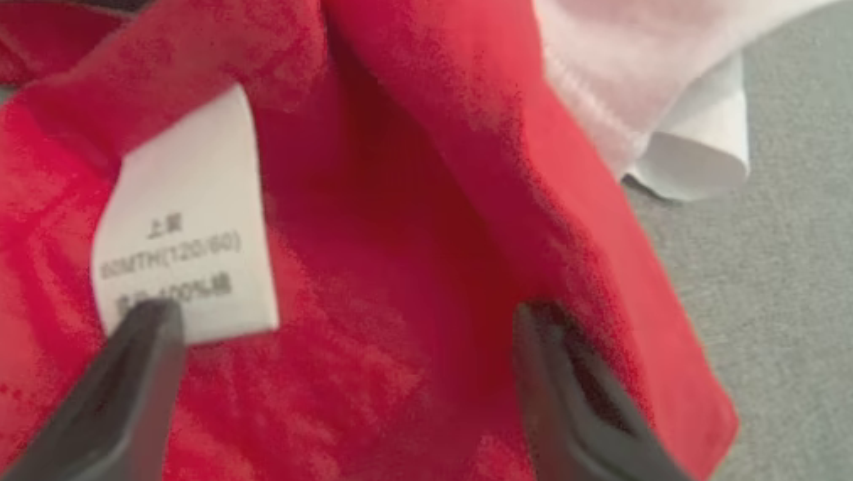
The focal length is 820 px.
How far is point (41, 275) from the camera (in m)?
0.11
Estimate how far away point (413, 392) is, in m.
0.12
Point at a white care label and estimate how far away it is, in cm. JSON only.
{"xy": [187, 215], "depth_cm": 10.4}
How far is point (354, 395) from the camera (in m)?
0.12
